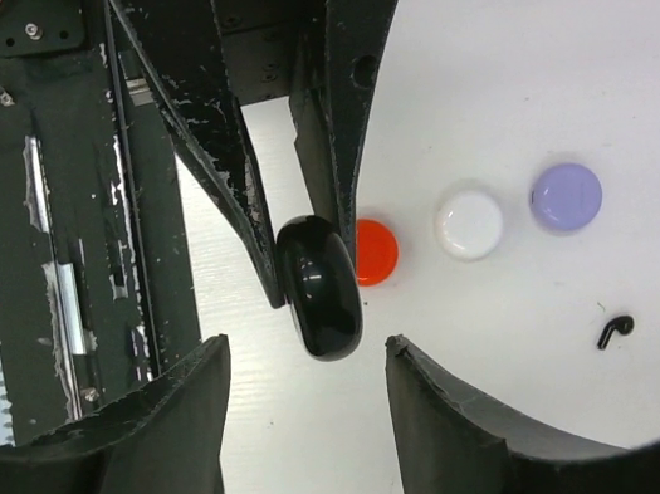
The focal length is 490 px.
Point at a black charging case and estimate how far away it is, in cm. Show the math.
Location: (318, 287)
Edge pixels: (294, 218), (348, 354)
Apparent size = √((348 − 294)² + (354 − 218)²) = 146 px
Actual size ≈ 4.7 cm
Depth = focal length × actual size ÷ apparent size = 490 × 4.7 ÷ 146 = 15.8 cm
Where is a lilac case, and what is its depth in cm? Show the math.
Location: (566, 196)
Edge pixels: (531, 197), (601, 197)
Apparent size = 601 − 531 = 70 px
Actual size ≈ 4.9 cm
Depth = focal length × actual size ÷ apparent size = 490 × 4.9 ÷ 70 = 34.3 cm
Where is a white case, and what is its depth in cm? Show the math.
Location: (469, 223)
Edge pixels: (469, 190), (469, 260)
Apparent size = 260 − 190 = 70 px
Actual size ≈ 5.1 cm
Depth = focal length × actual size ÷ apparent size = 490 × 5.1 ÷ 70 = 35.7 cm
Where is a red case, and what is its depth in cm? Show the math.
Location: (375, 252)
Edge pixels: (377, 221), (377, 283)
Apparent size = 283 − 221 = 62 px
Actual size ≈ 4.4 cm
Depth = focal length × actual size ÷ apparent size = 490 × 4.4 ÷ 62 = 34.8 cm
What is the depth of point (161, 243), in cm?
37.4
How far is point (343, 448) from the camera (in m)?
0.38
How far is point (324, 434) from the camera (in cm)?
37.7
